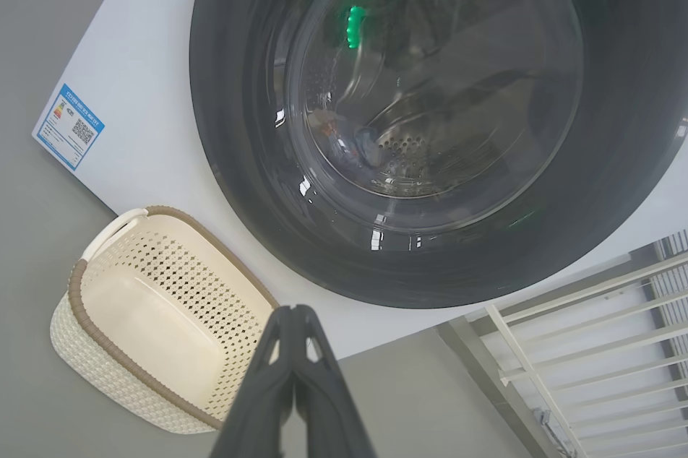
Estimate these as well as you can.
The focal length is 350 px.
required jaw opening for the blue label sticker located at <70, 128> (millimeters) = 72
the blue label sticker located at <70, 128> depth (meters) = 0.47
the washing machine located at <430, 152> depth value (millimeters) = 405
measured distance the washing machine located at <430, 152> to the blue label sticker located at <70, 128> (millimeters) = 468
